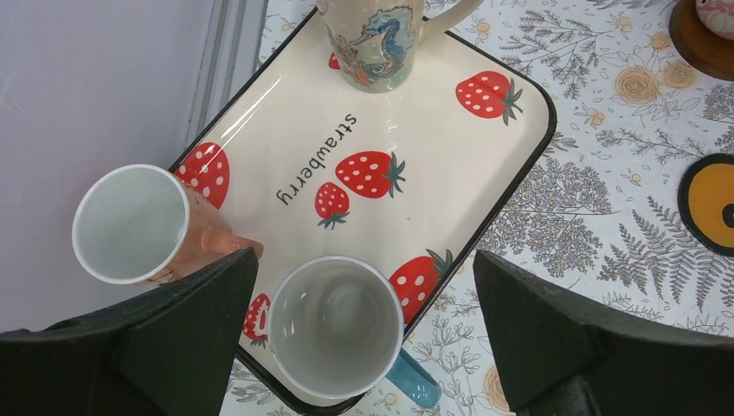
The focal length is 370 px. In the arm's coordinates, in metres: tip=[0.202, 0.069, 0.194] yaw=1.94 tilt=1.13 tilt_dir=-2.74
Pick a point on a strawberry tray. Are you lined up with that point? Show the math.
Strawberry tray: at (434, 147)
Going straight down, the gripper lands at: (375, 276)
Error right in the image ≈ 0.049 m
Error up in the image ≈ 0.129 m
Image right, in the arm's axes = (cos(yaw), sin(yaw)) = (cos(1.94), sin(1.94)) = (-0.361, 0.933)
Image up, in the arm's axes = (-sin(yaw), cos(yaw)) = (-0.933, -0.361)
Move = error right × image right + error up × image up = 0.049 × (-0.361, 0.933) + 0.129 × (-0.933, -0.361) = (-0.138, -0.001) m
New position = tip + move = (0.202, 0.069) + (-0.138, -0.001) = (0.064, 0.068) m
Length of the move = √((-0.138)² + (-0.001)²) = 0.138 m
Lined up (within 0.02 m)? 0.138 ≥ 0.02, so no
